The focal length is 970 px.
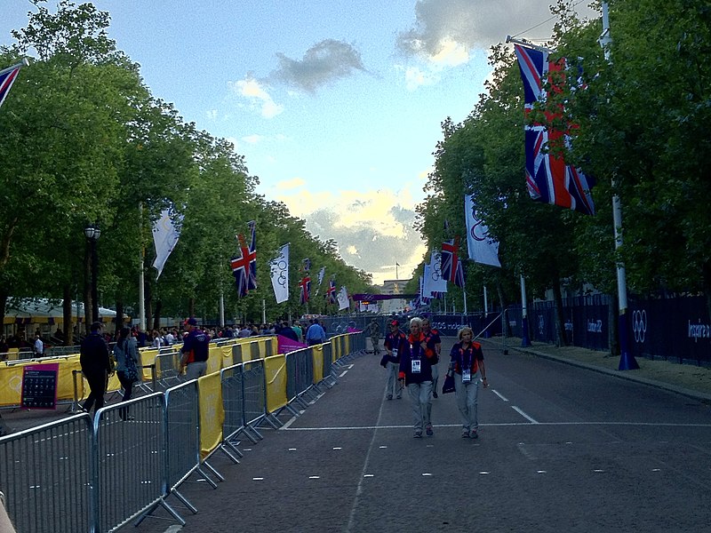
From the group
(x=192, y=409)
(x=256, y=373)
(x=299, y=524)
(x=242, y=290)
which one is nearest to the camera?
(x=299, y=524)

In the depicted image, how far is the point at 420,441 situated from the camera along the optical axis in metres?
14.8

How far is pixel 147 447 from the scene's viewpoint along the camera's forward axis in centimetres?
900

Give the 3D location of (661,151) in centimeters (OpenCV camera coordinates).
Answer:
(719, -270, 2283)

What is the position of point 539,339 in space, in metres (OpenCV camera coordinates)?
(12.04, 4.81, 63.78)

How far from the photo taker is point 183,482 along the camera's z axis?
11352mm

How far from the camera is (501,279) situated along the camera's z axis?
2464 inches

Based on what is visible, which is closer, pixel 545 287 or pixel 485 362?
pixel 485 362

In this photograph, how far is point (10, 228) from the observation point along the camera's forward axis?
1407 inches

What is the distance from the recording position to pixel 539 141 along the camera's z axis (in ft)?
94.8

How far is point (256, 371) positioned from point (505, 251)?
32.4 metres

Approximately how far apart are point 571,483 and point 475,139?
43345 millimetres

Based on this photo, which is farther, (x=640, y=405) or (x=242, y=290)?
(x=242, y=290)

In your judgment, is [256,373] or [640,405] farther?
[640,405]

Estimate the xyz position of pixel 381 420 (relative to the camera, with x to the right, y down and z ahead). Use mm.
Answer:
(489, 2877, 18141)

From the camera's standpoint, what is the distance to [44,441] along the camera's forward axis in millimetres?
6438

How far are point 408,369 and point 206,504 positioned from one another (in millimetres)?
5899

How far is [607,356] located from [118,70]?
27765 millimetres

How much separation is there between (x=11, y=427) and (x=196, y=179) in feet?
119

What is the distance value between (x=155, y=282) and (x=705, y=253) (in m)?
39.2

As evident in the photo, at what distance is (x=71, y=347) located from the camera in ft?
134

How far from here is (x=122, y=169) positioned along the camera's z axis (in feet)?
148

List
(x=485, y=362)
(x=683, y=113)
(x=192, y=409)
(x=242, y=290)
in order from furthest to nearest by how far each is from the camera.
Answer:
1. (x=242, y=290)
2. (x=485, y=362)
3. (x=683, y=113)
4. (x=192, y=409)
